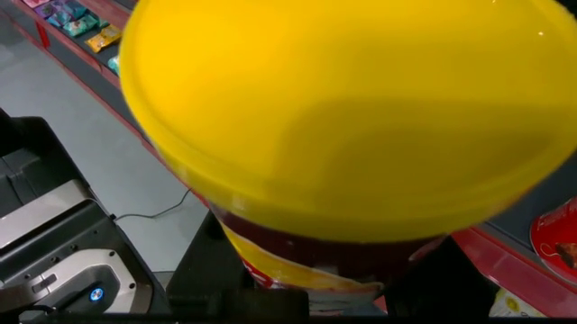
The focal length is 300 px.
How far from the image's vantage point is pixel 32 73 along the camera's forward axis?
5.997 ft

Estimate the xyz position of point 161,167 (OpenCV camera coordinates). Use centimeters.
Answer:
(-60.8, 2.2, 142.9)

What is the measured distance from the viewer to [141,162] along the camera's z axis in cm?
144.8

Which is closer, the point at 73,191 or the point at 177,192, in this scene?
the point at 73,191

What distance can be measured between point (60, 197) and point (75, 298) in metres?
0.15

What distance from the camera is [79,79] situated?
1656mm

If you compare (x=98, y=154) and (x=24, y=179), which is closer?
(x=24, y=179)

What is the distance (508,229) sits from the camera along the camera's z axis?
26.4cm

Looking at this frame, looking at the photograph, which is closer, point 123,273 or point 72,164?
point 123,273

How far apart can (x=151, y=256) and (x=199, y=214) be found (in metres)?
0.25

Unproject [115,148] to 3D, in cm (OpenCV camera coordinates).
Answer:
(-87.3, -7.8, 150.2)

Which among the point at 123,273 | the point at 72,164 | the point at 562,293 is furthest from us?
the point at 72,164

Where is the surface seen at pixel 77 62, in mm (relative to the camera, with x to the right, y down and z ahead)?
(-1199, -578, 1685)

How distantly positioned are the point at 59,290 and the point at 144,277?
4.28 inches

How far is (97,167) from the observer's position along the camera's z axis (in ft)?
4.76

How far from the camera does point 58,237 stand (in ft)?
1.40

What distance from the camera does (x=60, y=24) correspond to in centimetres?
122.8

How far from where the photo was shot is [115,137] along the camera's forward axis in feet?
5.04

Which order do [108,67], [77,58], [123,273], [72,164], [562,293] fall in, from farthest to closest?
[77,58], [108,67], [72,164], [123,273], [562,293]

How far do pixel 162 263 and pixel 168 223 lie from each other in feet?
0.55

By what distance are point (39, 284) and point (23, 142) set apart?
25.1 cm

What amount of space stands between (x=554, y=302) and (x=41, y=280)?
0.58 m

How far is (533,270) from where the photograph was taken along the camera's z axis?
0.25 metres
